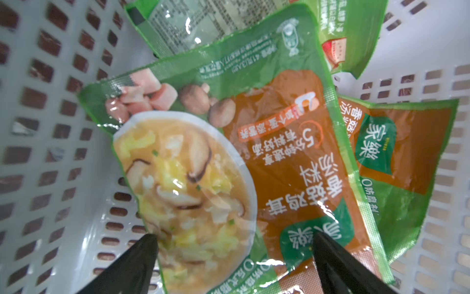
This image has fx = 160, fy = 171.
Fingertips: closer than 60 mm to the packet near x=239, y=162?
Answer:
yes
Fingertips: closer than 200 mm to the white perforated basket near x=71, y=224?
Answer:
yes
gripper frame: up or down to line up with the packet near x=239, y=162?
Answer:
up
